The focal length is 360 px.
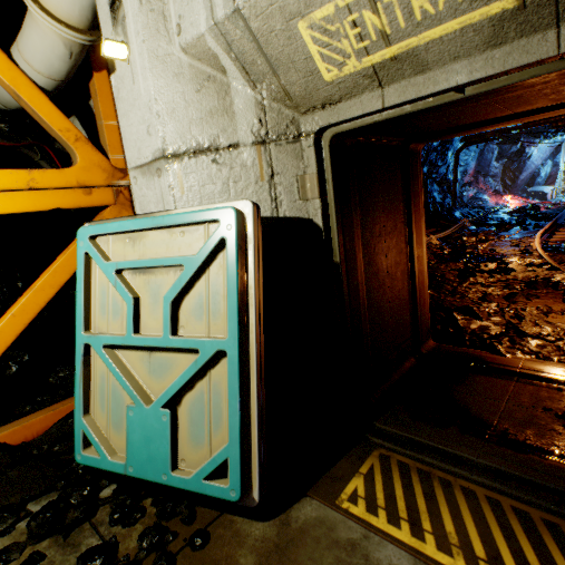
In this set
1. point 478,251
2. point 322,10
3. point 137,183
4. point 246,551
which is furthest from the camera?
point 478,251

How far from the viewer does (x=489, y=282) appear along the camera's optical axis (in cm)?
636

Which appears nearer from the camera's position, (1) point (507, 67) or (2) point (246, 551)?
(1) point (507, 67)

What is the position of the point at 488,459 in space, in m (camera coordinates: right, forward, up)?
(1.38, 2.48, -1.18)

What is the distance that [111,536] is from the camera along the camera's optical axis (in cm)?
234

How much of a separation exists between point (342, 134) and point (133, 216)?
173cm

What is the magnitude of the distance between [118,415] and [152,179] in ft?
6.19

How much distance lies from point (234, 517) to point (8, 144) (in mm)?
4178

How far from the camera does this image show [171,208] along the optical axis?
2.83 m

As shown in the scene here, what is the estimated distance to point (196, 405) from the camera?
8.04 feet

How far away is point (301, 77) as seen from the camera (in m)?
2.34

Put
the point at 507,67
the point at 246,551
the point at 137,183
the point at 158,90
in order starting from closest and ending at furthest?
the point at 507,67
the point at 246,551
the point at 158,90
the point at 137,183

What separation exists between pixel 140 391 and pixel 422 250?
10.6 feet

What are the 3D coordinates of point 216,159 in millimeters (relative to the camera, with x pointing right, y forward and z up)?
(-516, 2718, 954)

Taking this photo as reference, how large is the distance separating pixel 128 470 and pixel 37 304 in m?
1.91

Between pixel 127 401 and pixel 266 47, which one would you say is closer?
pixel 266 47

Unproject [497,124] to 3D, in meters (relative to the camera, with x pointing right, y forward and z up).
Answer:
(1.90, 3.18, 1.41)

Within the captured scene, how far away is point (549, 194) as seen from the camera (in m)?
22.1

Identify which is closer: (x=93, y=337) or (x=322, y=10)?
(x=322, y=10)

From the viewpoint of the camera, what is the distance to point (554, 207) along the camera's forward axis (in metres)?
17.1

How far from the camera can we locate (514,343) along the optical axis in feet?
13.3

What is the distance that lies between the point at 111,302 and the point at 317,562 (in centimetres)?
221

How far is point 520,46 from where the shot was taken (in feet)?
5.65
